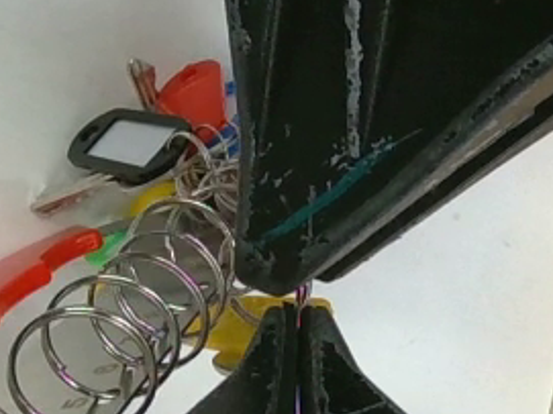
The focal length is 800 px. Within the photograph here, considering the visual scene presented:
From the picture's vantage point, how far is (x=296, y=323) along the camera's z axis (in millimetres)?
133

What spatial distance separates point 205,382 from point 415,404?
12.1cm

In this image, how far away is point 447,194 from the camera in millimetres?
143

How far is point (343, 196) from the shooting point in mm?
129

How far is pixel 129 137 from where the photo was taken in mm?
225

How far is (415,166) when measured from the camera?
11.9cm

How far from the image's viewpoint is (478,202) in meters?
0.36

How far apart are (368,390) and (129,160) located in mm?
139

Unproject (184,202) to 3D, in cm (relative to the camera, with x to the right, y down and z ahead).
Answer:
(-2.4, -0.1, 21.4)

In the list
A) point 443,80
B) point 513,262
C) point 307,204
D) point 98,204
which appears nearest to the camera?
point 443,80

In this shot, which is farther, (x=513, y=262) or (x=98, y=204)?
(x=513, y=262)

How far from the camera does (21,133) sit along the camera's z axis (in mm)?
223

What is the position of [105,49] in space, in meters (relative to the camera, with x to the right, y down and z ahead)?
(-0.049, -0.045, 0.235)

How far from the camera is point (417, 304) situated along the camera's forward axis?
34.6 cm

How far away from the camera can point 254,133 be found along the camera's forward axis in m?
0.14

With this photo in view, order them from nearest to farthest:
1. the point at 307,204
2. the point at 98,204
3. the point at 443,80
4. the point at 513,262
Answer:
the point at 443,80
the point at 307,204
the point at 98,204
the point at 513,262

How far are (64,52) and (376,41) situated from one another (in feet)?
0.44

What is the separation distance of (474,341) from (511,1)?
0.966 feet

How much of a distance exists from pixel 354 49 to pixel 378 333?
227 mm

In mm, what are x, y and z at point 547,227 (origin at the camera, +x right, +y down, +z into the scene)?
(140, 11, 404)

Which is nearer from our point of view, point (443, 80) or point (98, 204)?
point (443, 80)

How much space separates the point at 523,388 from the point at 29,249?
28.6 cm
